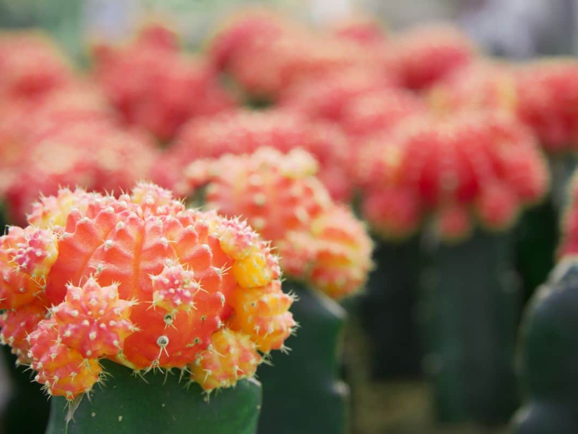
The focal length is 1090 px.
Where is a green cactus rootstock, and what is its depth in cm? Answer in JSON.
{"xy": [471, 328], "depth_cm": 33.9}
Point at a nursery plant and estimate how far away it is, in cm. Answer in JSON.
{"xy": [462, 245], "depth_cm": 33.4}
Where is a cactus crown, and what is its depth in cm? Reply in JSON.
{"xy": [135, 290], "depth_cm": 21.9}
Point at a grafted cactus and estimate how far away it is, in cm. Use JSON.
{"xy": [9, 70], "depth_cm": 44.9}
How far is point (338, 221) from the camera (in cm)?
27.7
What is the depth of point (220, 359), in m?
0.224
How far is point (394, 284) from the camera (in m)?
0.393
